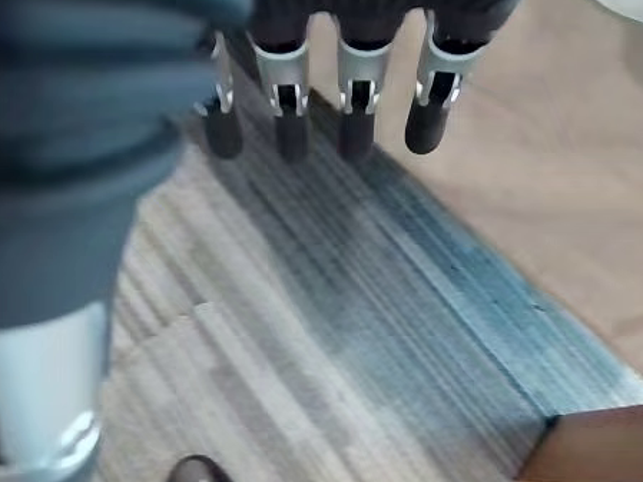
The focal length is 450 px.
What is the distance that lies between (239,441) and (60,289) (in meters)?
0.498

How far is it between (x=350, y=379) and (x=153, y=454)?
232 mm

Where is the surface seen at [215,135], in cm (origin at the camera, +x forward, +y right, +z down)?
(17.0, -3.9, -3.9)

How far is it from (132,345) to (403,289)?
34.4 cm

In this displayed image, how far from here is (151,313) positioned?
1.745 ft

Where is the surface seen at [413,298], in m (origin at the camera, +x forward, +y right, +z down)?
(0.617, 0.128, 0.080)

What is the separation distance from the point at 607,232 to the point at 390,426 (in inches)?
15.01

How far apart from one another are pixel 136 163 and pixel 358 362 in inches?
21.05

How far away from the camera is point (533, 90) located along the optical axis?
0.867 ft

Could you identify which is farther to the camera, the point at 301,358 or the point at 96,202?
the point at 301,358

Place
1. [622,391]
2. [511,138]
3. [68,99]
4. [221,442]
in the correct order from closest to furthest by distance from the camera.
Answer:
[68,99], [511,138], [221,442], [622,391]

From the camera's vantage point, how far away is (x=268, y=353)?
0.547 m

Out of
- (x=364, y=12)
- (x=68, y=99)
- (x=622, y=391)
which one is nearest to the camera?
(x=68, y=99)

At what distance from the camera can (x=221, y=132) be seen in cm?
16.9

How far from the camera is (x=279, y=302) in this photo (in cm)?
57.0

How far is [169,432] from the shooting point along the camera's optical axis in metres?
0.500

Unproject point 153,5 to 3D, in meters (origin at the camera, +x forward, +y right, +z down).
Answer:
(0.056, -0.020, -0.028)

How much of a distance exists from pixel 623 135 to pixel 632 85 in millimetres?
27

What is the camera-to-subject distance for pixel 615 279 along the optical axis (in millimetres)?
281

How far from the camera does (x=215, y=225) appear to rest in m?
0.584

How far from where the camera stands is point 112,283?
76 mm

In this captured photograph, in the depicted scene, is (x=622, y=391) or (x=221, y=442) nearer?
(x=221, y=442)

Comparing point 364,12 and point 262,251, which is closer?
point 364,12
